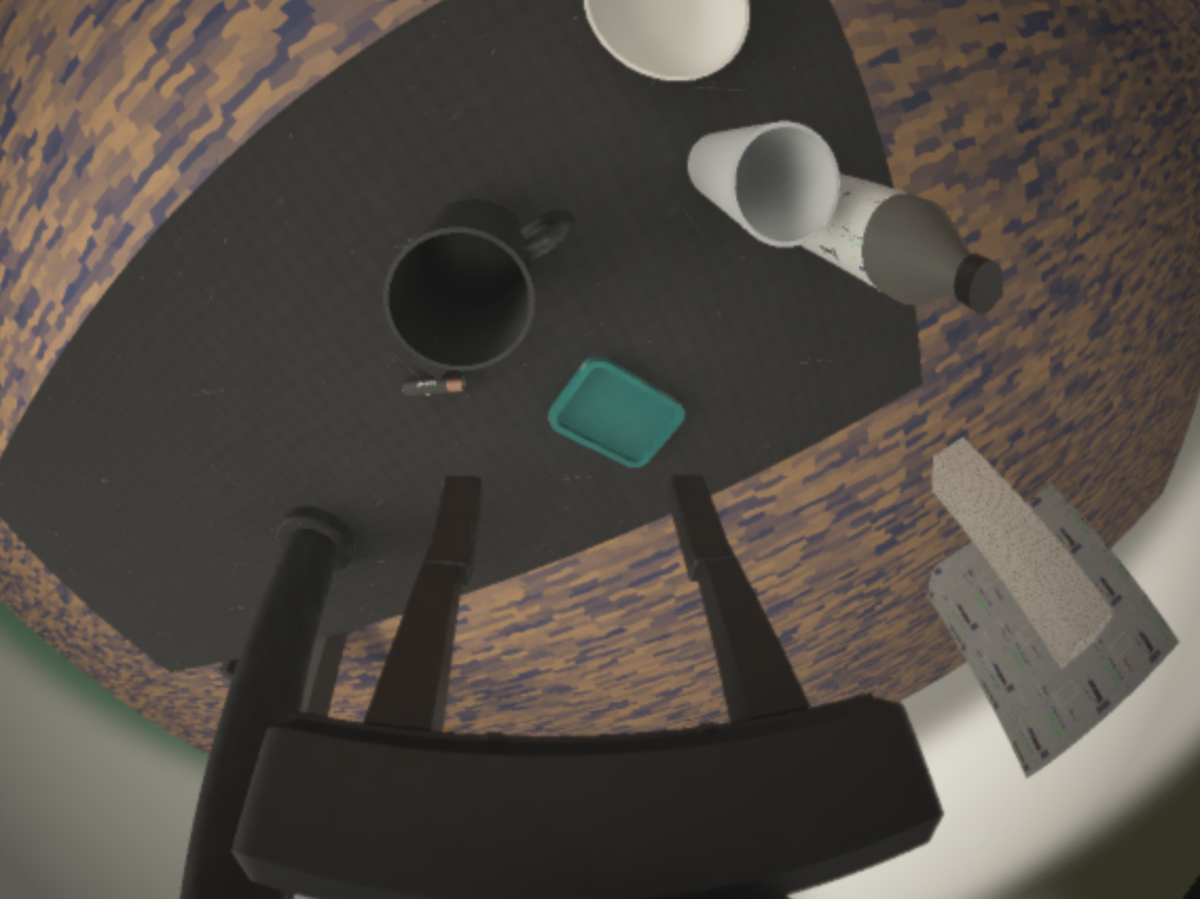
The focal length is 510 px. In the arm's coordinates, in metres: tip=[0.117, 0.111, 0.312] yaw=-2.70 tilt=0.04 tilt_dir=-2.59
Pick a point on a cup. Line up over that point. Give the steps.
Cup: pixel (769, 180)
Going straight down, the gripper lands at: (539, 254)
Offset right in the image ≈ 0.164 m
Offset up in the image ≈ 0.069 m
Image right, in the arm's axes = (cos(yaw), sin(yaw)) = (cos(-2.70), sin(-2.70)) = (-0.904, -0.427)
Image up, in the arm's axes = (-sin(yaw), cos(yaw)) = (0.427, -0.904)
Move = offset right × image right + offset up × image up = 0.164 × (-0.904, -0.427) + 0.069 × (0.427, -0.904) = (-0.119, -0.132) m
Goal = tip + move = (0.117, 0.111) + (-0.119, -0.132) = (-0.002, -0.021) m
Distance to move = √((-0.119)² + (-0.132)²) = 0.178 m
Lined up to begin with (within 0.02 m)? 0.178 ≥ 0.02, so no
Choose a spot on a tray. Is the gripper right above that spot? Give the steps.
Tray: pixel (616, 413)
Going straight down, the gripper lands at: (539, 254)
Offset right in the image ≈ 0.068 m
Offset up in the image ≈ -0.143 m
Image right, in the arm's axes = (cos(yaw), sin(yaw)) = (cos(-2.70), sin(-2.70)) = (-0.904, -0.427)
Image up, in the arm's axes = (-sin(yaw), cos(yaw)) = (0.427, -0.904)
Move = offset right × image right + offset up × image up = 0.068 × (-0.904, -0.427) + (-0.143) × (0.427, -0.904) = (-0.123, 0.100) m
Goal = tip + move = (0.117, 0.111) + (-0.123, 0.100) = (-0.006, 0.211) m
Distance to move = √((-0.123)² + 0.100²) = 0.159 m
Lined up (within 0.02 m)? 0.159 ≥ 0.02, so no
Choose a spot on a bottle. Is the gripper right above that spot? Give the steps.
Bottle: pixel (904, 248)
Going straight down, the gripper lands at: (539, 254)
Offset right in the image ≈ 0.200 m
Offset up in the image ≈ 0.054 m
Image right, in the arm's axes = (cos(yaw), sin(yaw)) = (cos(-2.70), sin(-2.70)) = (-0.904, -0.427)
Image up, in the arm's axes = (-sin(yaw), cos(yaw)) = (0.427, -0.904)
Move = offset right × image right + offset up × image up = 0.200 × (-0.904, -0.427) + 0.054 × (0.427, -0.904) = (-0.158, -0.134) m
Goal = tip + move = (0.117, 0.111) + (-0.158, -0.134) = (-0.041, -0.023) m
Distance to move = √((-0.158)² + (-0.134)²) = 0.207 m
Lined up (within 0.02 m)? 0.207 ≥ 0.02, so no
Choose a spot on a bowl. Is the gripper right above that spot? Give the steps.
Bowl: pixel (665, 3)
Going straight down, the gripper lands at: (539, 254)
Offset right in the image ≈ 0.091 m
Offset up in the image ≈ 0.197 m
Image right, in the arm's axes = (cos(yaw), sin(yaw)) = (cos(-2.70), sin(-2.70)) = (-0.904, -0.427)
Image up, in the arm's axes = (-sin(yaw), cos(yaw)) = (0.427, -0.904)
Move = offset right × image right + offset up × image up = 0.091 × (-0.904, -0.427) + 0.197 × (0.427, -0.904) = (0.002, -0.217) m
Goal = tip + move = (0.117, 0.111) + (0.002, -0.217) = (0.119, -0.106) m
Distance to move = √(0.002² + (-0.217)²) = 0.217 m
Lined up (within 0.02 m)? 0.217 ≥ 0.02, so no
